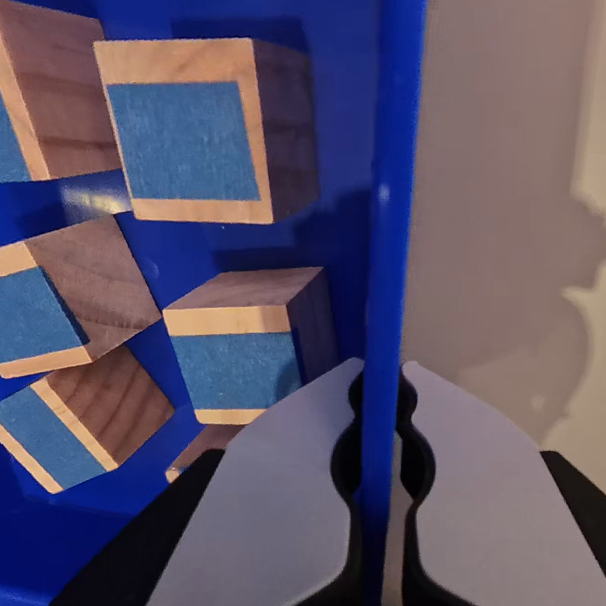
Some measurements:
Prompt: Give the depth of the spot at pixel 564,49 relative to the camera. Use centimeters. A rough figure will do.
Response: 13 centimeters

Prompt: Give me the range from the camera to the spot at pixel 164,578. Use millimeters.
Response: 71 millimeters

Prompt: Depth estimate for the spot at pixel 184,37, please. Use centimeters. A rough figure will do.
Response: 16 centimeters

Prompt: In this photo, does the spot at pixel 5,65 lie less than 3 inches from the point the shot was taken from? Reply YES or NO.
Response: NO

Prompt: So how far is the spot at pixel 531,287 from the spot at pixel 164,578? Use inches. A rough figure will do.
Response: 5 inches

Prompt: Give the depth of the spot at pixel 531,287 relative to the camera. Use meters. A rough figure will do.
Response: 0.15 meters

